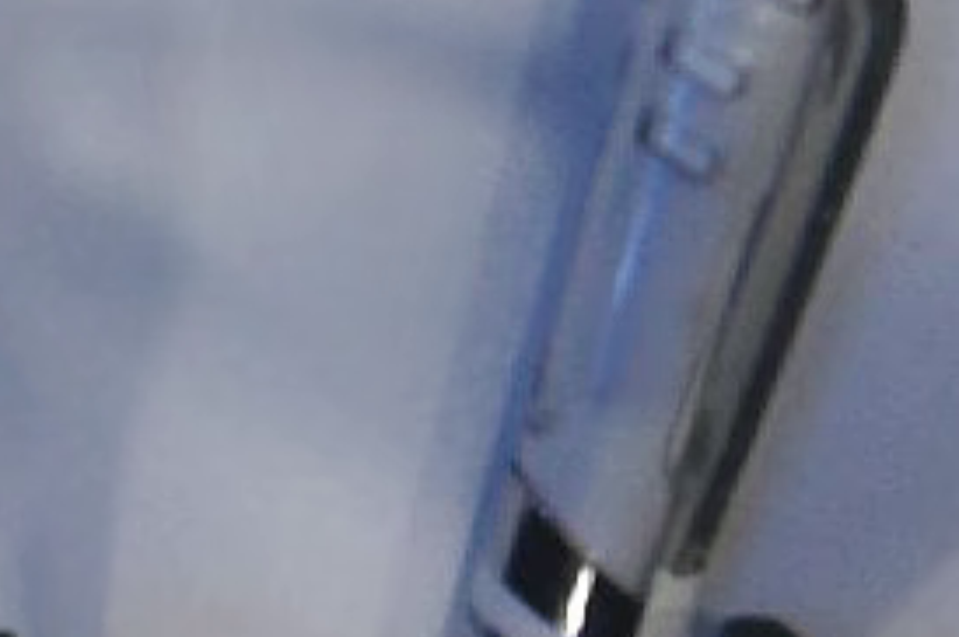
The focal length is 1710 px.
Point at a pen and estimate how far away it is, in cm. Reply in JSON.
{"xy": [761, 50], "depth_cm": 9.6}
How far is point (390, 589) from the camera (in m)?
0.122
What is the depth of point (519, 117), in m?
0.108
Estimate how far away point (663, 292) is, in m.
0.102
